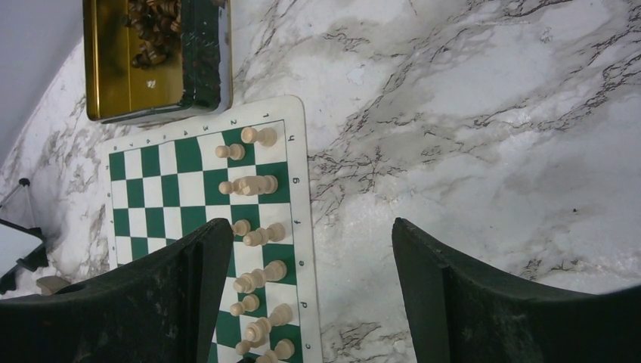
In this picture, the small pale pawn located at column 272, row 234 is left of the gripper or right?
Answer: left
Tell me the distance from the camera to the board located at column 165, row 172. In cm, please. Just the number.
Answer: 38.0
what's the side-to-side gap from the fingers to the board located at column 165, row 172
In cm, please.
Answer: left by 17.6
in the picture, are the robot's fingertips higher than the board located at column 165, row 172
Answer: no
